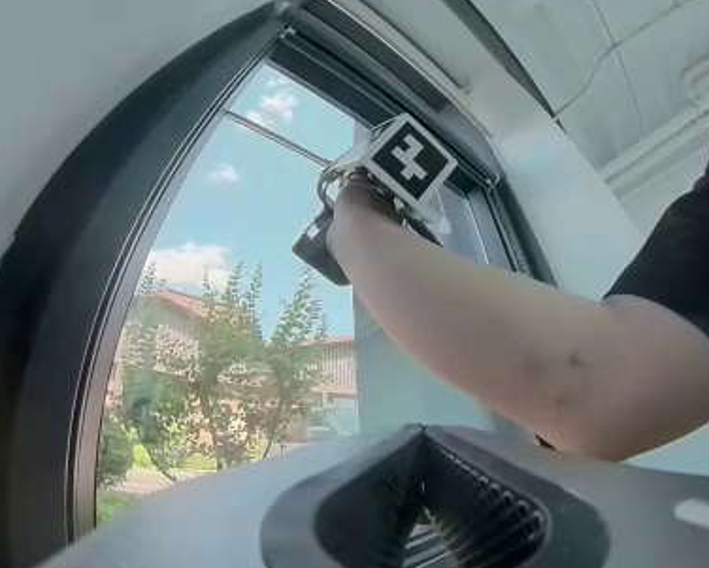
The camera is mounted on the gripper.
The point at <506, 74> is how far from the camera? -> 90.0 cm
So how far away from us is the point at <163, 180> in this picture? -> 20.4 cm
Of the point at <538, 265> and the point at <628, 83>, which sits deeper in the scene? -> the point at <628, 83>
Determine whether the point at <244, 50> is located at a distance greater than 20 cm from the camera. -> yes
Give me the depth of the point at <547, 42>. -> 105.1 cm
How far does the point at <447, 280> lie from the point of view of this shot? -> 17.3 cm
